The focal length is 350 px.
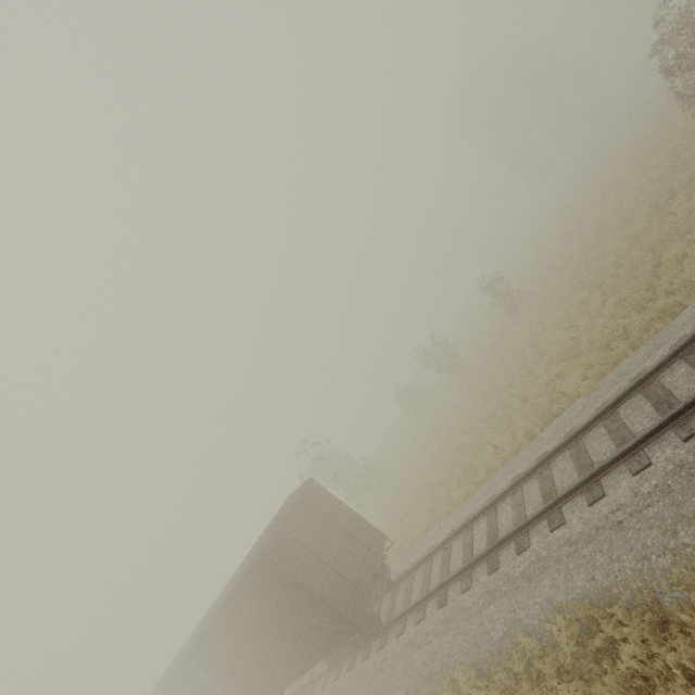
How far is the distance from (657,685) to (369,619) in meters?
8.23

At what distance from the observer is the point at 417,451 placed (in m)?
23.0

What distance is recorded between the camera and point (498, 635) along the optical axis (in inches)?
287

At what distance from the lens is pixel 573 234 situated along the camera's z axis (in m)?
22.8

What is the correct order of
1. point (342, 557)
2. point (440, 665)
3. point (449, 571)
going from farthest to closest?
point (342, 557)
point (449, 571)
point (440, 665)

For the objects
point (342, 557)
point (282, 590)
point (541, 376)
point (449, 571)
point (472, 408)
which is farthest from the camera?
point (472, 408)

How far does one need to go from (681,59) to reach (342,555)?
70.8 feet

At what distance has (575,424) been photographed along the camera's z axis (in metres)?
9.19

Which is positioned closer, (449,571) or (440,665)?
(440,665)

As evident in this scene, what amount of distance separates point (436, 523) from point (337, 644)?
5.25 meters

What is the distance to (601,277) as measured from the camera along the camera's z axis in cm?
1444

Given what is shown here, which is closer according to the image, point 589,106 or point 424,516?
point 424,516

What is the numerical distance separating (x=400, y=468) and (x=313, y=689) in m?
13.7

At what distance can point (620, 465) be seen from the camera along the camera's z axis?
697cm

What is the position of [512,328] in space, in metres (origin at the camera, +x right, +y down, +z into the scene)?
(10.30, -1.19, 21.77)

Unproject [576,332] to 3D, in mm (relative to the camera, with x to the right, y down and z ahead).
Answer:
(9040, -580, 13742)

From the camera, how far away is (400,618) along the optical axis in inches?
421

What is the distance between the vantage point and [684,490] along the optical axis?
5.69m

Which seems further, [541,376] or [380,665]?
[541,376]

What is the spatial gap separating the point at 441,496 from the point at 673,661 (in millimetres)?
9984
